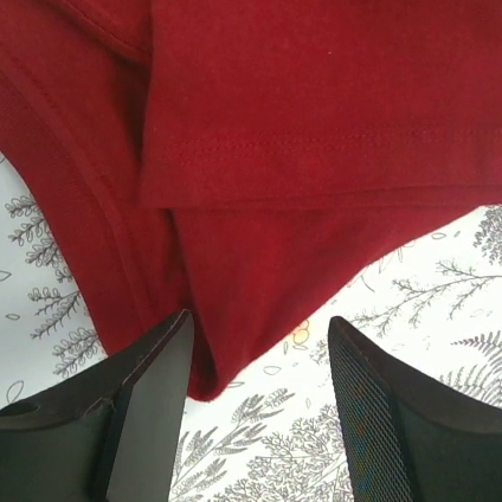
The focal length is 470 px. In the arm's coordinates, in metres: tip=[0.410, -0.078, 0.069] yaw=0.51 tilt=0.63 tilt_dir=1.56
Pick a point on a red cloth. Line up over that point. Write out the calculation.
Red cloth: at (224, 145)
Where the gripper would land: (227, 286)
Error right in the picture: about -0.001 m
Error up in the picture: about 0.054 m
Picture right, in the arm's axes = (cos(yaw), sin(yaw)) = (cos(0.51), sin(0.51)) = (0.873, 0.488)
Picture up, in the arm's axes = (-sin(yaw), cos(yaw)) = (-0.488, 0.873)
Move = error right * picture right + error up * picture up = -0.001 * (0.873, 0.488) + 0.054 * (-0.488, 0.873) = (-0.027, 0.047) m
Goal = tip + move = (0.410, -0.078) + (-0.027, 0.047) = (0.383, -0.031) m
Length of the move = sqrt((-0.027)^2 + 0.047^2) = 0.054 m
Lined up already (within 0.02 m)? 0.054 >= 0.02, so no
